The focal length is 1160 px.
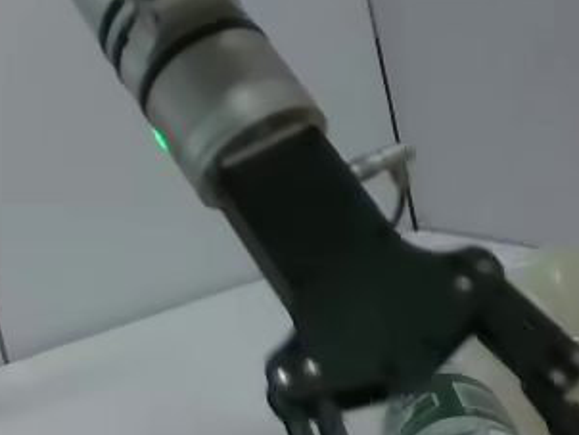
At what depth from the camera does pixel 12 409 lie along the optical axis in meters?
0.836

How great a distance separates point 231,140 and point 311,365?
0.091m

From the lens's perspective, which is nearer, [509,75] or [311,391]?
[311,391]

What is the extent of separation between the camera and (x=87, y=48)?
948 mm

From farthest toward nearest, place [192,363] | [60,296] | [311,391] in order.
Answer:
[60,296] > [192,363] > [311,391]

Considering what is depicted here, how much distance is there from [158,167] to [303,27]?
0.604 feet

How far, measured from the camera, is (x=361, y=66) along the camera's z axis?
106.6 centimetres

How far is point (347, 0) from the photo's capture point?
1052 millimetres

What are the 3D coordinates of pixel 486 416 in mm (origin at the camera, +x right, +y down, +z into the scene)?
(84, 85, 511)

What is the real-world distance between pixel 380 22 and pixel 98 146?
0.285m

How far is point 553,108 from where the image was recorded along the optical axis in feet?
2.930

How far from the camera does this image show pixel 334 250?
0.430m

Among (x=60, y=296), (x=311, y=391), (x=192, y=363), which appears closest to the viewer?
(x=311, y=391)

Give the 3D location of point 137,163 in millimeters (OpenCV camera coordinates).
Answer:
(-130, -46, 981)

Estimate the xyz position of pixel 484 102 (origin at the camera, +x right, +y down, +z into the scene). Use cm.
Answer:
(15.9, -9.5, 96.5)

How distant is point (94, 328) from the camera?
0.982 meters

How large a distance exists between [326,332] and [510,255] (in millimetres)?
570

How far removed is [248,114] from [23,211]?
0.540m

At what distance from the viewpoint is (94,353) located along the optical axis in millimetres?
924

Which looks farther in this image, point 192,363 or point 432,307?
point 192,363

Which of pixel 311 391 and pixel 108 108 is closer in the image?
pixel 311 391

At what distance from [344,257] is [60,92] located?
22.36 inches

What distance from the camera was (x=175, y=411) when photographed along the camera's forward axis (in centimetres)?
76.8
